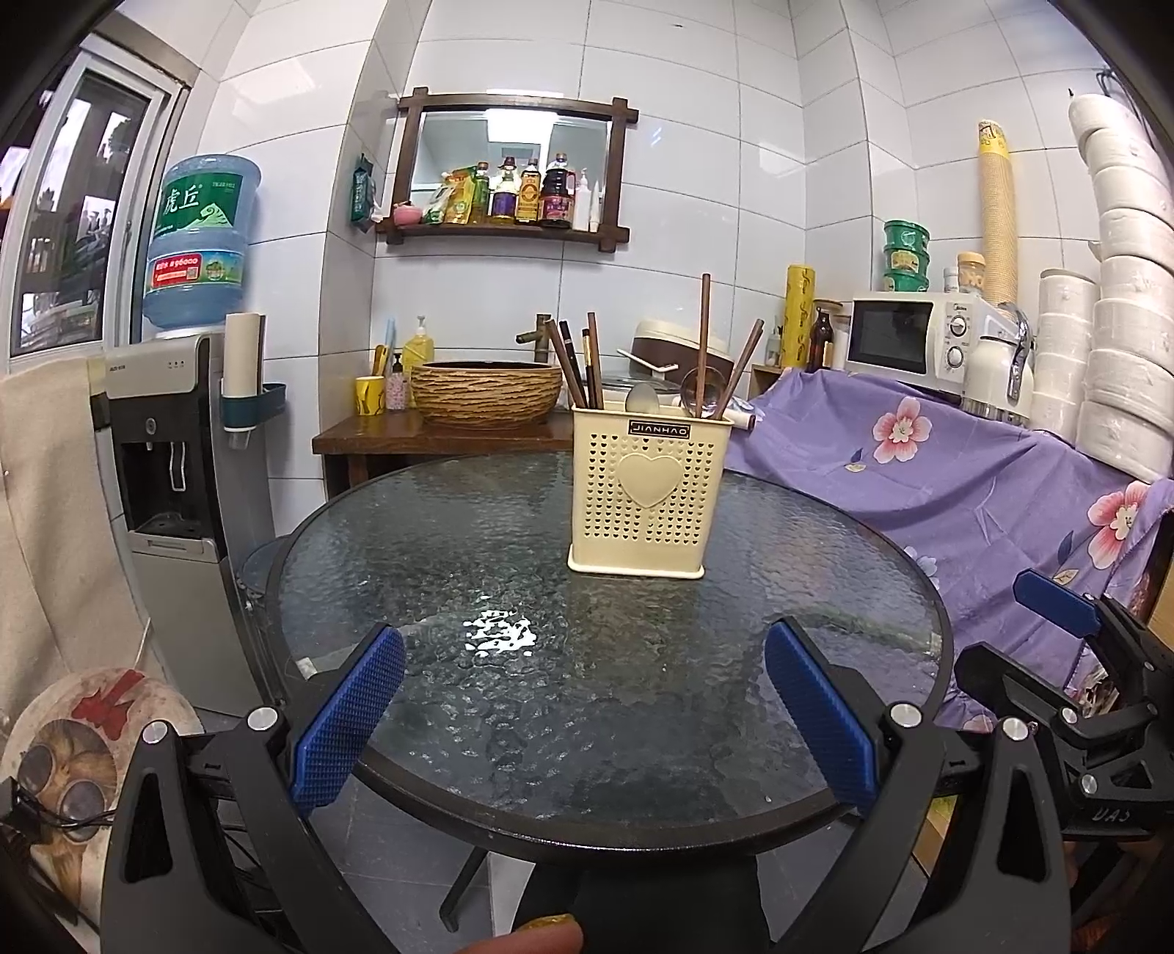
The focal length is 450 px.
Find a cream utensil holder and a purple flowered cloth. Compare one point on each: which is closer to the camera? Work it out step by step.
Cream utensil holder: pixel (646, 472), depth ≈ 39.5 cm
Purple flowered cloth: pixel (845, 422), depth ≈ 99.6 cm
Comparison: 39.5 < 99.6
Answer: cream utensil holder
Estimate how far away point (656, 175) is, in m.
1.219
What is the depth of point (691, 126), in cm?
116.3
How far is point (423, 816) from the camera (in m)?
0.180
